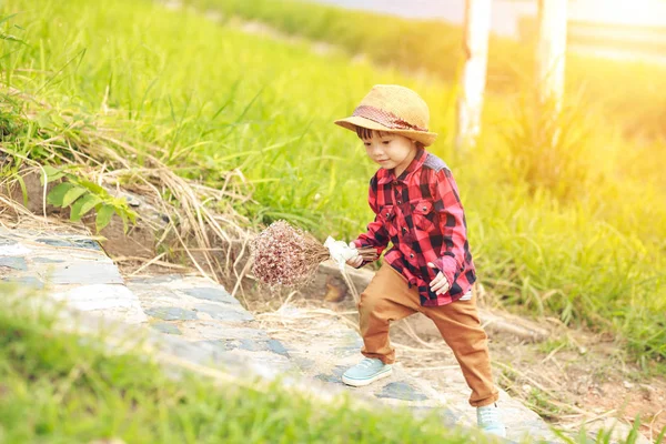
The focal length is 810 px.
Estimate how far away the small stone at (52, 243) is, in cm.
281.6
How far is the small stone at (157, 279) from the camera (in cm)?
307.6
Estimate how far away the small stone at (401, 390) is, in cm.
260.7
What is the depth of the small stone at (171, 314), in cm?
271.9
